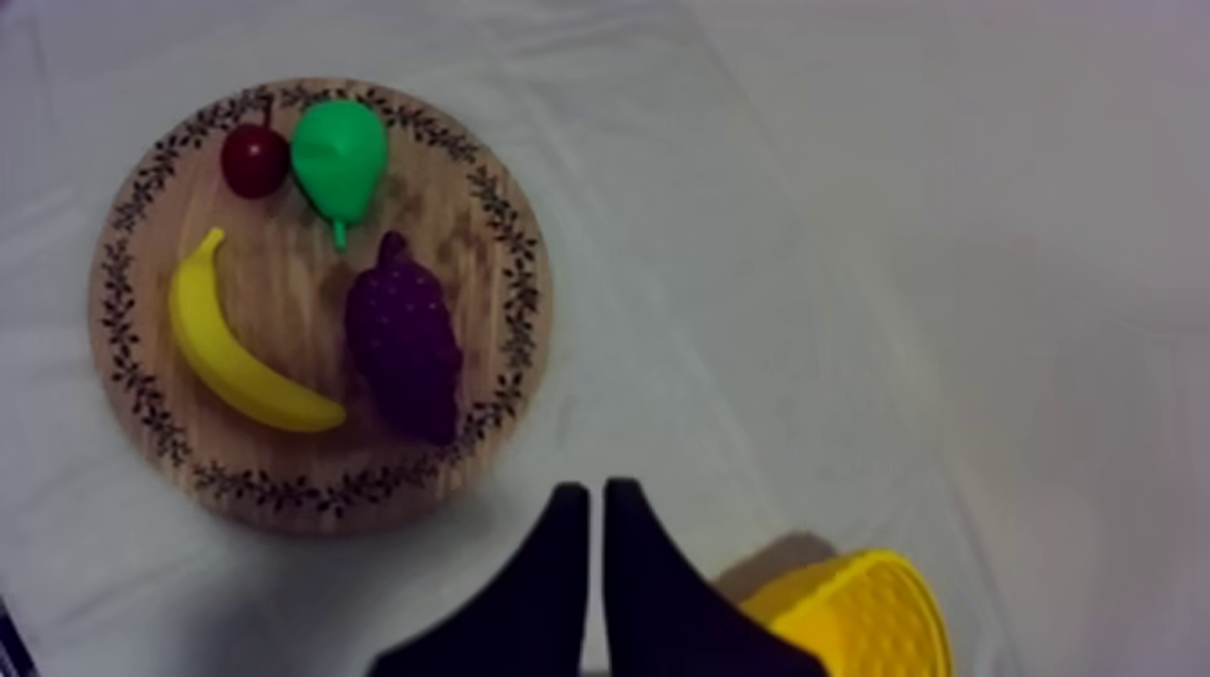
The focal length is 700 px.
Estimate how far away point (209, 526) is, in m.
0.342
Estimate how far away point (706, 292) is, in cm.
53.0
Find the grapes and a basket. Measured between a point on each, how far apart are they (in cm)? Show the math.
Grapes: pixel (406, 343), depth ~ 37.9 cm
Basket: pixel (865, 623), depth ~ 48.2 cm
Gap across the image ~ 37.4 cm
Depth gap = 48.2 - 37.9 = 10.3 cm
Total distance = sqrt(gap across the image**2 + depth gap**2) = sqrt(37.4**2 + 10.3**2) = 38.8 cm
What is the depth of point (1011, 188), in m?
0.473
